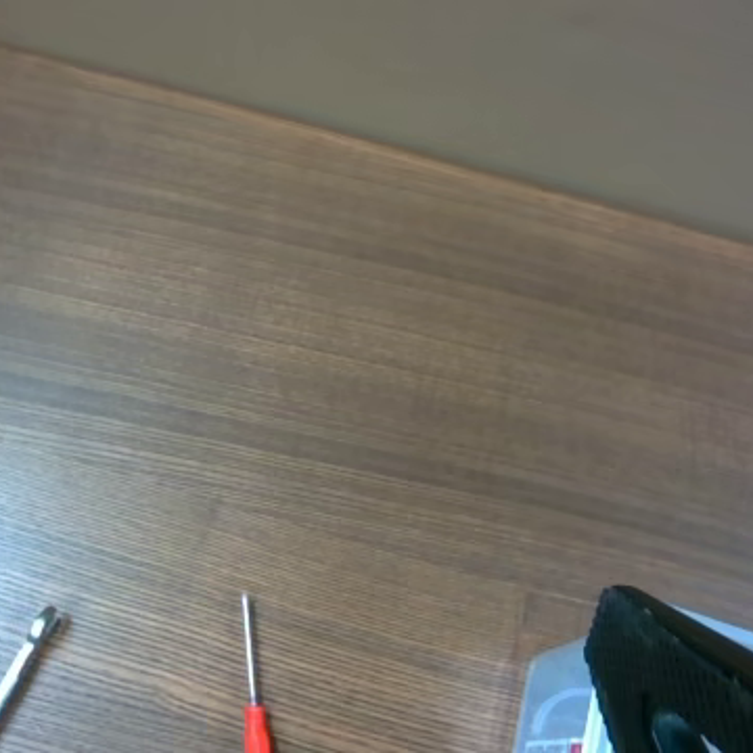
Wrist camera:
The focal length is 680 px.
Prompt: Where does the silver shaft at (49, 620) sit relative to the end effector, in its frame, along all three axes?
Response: left 10.8 centimeters / down 17.2 centimeters / forward 16.7 centimeters

